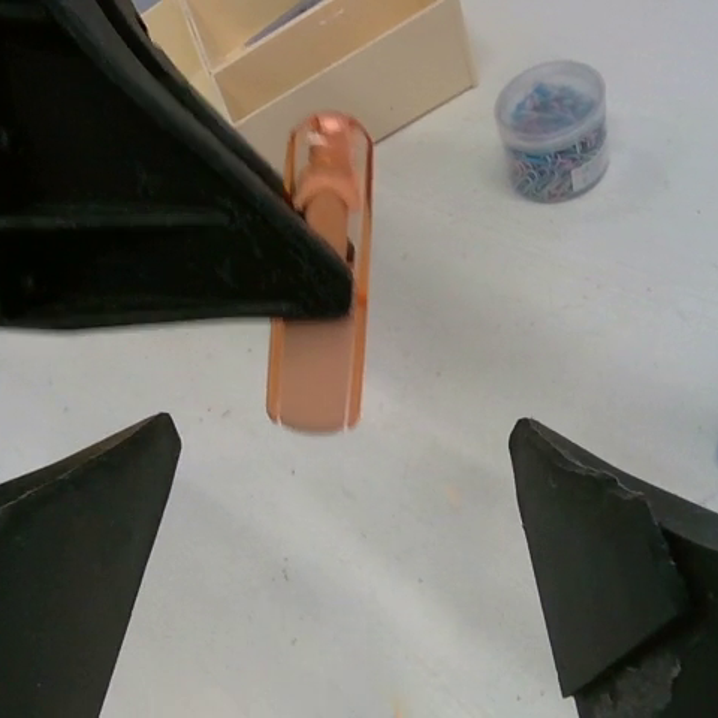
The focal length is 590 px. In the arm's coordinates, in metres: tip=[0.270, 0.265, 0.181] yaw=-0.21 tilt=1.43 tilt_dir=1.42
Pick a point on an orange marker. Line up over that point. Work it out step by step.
Orange marker: at (314, 380)
Going straight down, the gripper lands at: (475, 562)
Error right in the picture ≈ -0.005 m
Error up in the picture ≈ 0.013 m
Picture right, in the arm's axes = (cos(yaw), sin(yaw)) = (cos(-0.21), sin(-0.21)) = (0.978, -0.208)
Picture up, in the arm's axes = (-sin(yaw), cos(yaw)) = (0.208, 0.978)
Move = error right × picture right + error up × picture up = -0.005 × (0.978, -0.208) + 0.013 × (0.208, 0.978) = (-0.002, 0.014) m
Target = tip + move = (0.270, 0.265) + (-0.002, 0.014) = (0.268, 0.279) m
Length of the move = √((-0.002)² + 0.014²) = 0.014 m
Lined up already (within 0.02 m)? 0.014 < 0.02, so yes
